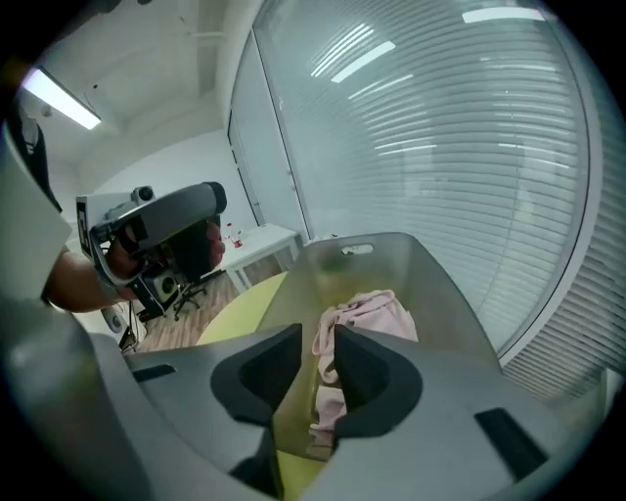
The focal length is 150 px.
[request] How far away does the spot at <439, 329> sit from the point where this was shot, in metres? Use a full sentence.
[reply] Measured from the camera, the spot at <439, 329> is 0.184 metres away.
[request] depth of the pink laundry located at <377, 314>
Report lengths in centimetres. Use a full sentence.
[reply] In camera coordinates, the pink laundry located at <377, 314> has a depth of 28.2 centimetres.
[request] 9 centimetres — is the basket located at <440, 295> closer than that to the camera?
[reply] No
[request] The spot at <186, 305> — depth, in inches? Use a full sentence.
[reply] In this image, the depth of the spot at <186, 305> is roughly 72.2 inches.
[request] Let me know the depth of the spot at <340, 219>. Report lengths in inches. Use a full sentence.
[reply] The spot at <340, 219> is at a depth of 26.6 inches.
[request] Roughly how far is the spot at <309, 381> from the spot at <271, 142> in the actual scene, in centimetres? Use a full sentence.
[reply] Measured point to point, the spot at <309, 381> and the spot at <271, 142> are 120.8 centimetres apart.
